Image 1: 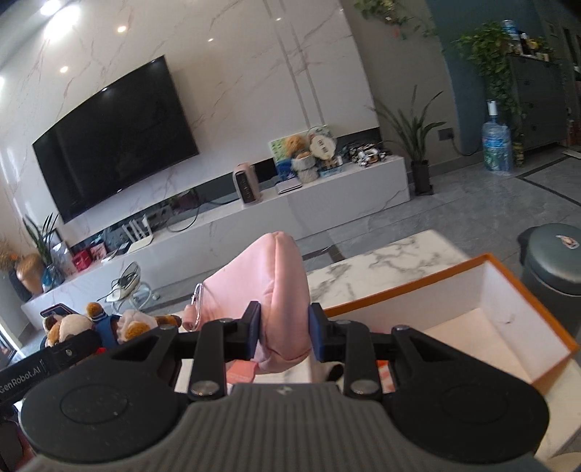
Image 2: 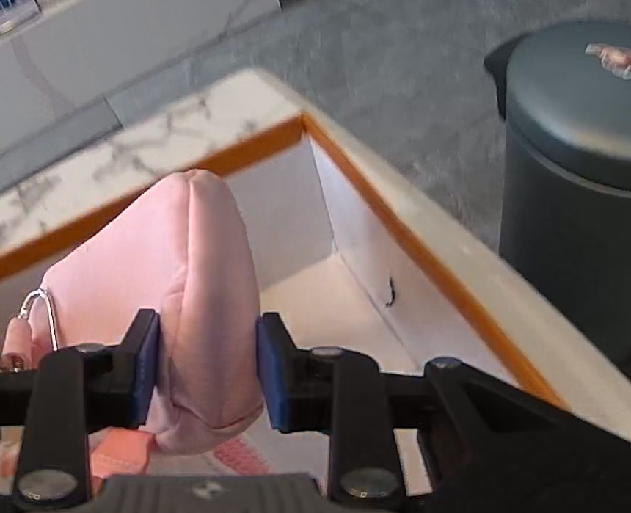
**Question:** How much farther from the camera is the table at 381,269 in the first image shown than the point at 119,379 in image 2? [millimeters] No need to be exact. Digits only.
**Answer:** 471

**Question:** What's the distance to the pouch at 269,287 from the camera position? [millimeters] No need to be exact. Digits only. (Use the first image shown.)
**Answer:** 130

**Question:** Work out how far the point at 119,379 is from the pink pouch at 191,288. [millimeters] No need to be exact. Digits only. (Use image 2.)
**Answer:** 36

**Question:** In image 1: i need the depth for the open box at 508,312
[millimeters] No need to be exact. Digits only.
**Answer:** 282

